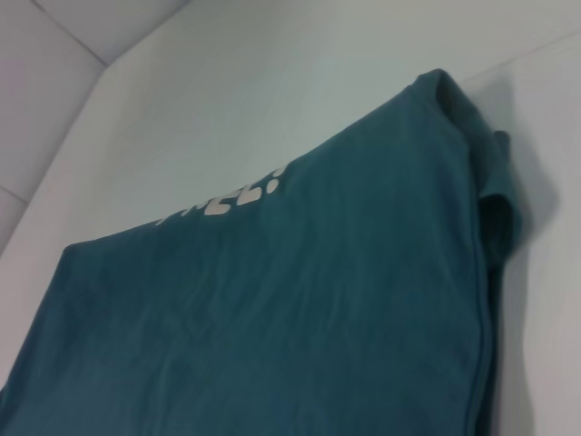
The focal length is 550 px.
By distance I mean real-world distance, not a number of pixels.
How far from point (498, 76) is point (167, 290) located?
12.94 inches

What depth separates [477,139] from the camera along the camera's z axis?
1.107ft

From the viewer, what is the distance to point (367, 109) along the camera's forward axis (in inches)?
18.59

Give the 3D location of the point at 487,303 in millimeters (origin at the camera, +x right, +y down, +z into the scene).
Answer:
(99, 43, 286)

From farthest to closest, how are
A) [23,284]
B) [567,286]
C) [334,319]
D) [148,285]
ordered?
[23,284]
[148,285]
[334,319]
[567,286]

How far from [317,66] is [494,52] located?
8.49 inches

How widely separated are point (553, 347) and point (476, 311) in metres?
0.041

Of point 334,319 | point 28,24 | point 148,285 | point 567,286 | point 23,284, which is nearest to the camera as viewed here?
point 567,286

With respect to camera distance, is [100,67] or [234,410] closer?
[234,410]

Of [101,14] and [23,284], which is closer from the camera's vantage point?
[23,284]

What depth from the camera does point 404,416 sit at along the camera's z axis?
0.286m

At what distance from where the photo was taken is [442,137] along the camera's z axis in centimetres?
34.1

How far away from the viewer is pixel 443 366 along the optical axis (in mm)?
285

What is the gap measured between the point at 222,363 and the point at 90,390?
166mm

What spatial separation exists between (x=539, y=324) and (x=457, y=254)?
58 millimetres

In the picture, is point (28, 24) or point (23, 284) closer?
point (23, 284)

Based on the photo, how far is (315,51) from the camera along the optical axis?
1.971ft

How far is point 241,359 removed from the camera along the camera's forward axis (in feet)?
1.301

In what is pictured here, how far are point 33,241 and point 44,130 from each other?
0.319 meters

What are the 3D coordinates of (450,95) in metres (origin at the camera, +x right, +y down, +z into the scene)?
(0.101, -0.081, 0.360)

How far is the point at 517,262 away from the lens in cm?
29.8

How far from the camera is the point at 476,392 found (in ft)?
0.878

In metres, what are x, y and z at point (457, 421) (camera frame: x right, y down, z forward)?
(0.078, 0.097, 0.266)
